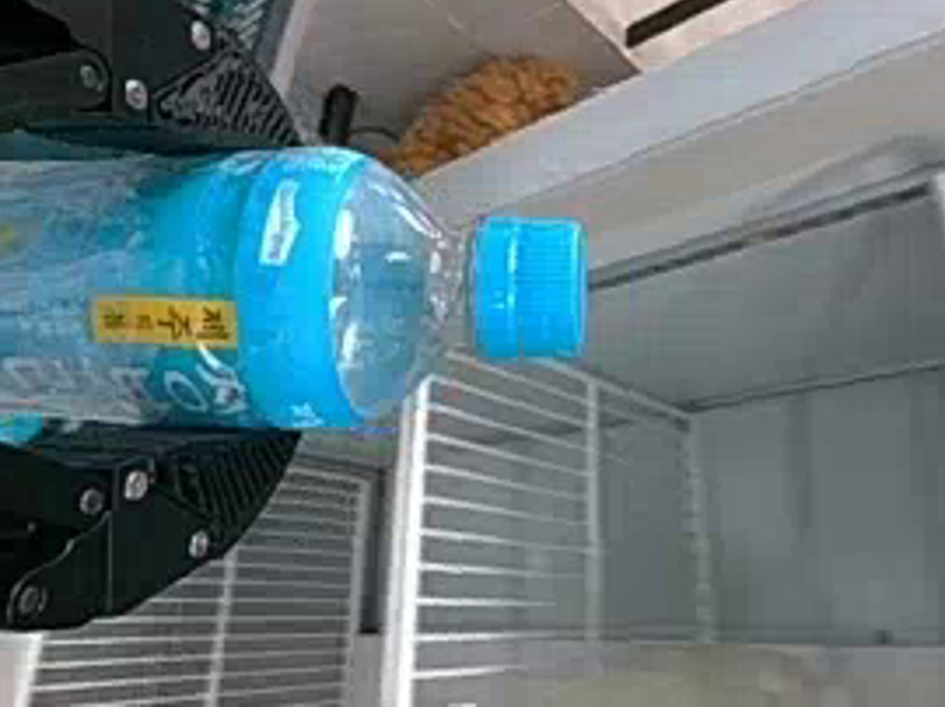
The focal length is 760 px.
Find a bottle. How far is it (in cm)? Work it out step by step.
Location: (239, 292)
Endpoints: (242, 154), (252, 424)
Size in pixels = √((252 - 242)² + (424 - 154)²) = 270 px
Actual size ≈ 5.6 cm
Depth = focal length · actual size / size in pixels = 760 · 5.6 / 270 = 15.8 cm
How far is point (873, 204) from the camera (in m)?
0.333
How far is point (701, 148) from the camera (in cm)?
30.3
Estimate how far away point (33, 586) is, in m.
0.107
